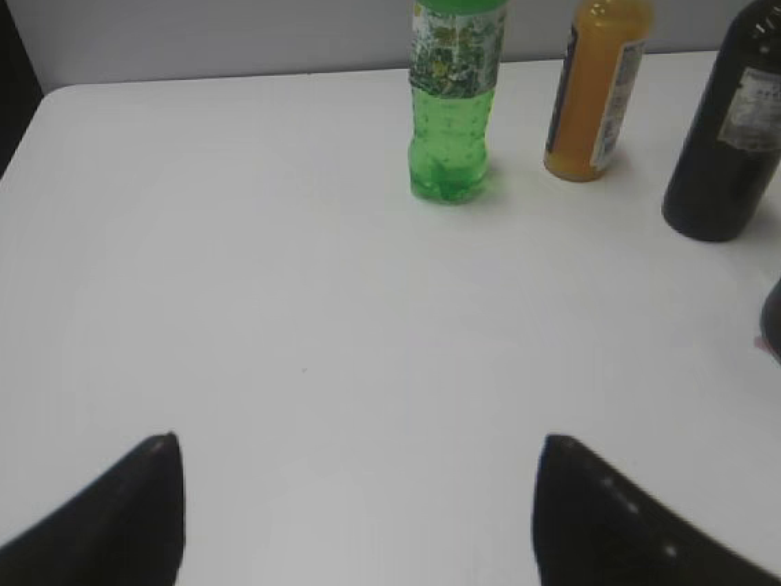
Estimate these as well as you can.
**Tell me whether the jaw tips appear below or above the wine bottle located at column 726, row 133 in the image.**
Below.

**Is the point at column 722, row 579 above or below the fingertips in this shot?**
Below.

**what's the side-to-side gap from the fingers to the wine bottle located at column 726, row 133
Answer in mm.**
232mm to the right.

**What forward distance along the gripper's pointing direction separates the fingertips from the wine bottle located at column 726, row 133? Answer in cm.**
33.3cm.

